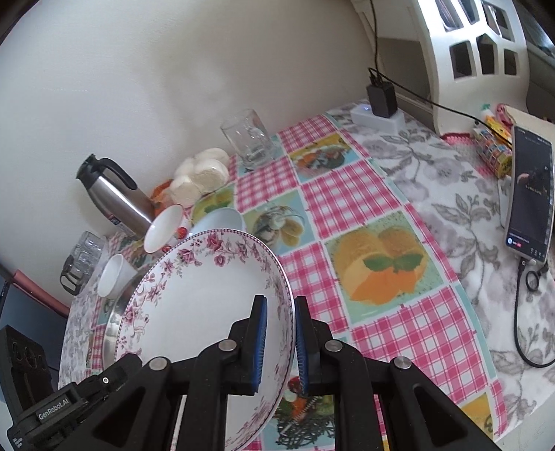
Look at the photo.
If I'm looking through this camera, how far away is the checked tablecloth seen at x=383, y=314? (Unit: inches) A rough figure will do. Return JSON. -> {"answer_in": 8}
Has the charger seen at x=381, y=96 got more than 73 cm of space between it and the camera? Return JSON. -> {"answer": false}
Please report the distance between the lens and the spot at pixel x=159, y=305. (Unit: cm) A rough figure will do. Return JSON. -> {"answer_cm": 19}
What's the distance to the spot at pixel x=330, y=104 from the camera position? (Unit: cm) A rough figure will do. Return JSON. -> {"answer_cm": 55}
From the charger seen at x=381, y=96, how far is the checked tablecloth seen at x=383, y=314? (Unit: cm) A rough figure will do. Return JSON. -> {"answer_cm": 36}
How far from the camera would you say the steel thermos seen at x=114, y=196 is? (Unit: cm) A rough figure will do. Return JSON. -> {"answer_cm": 48}
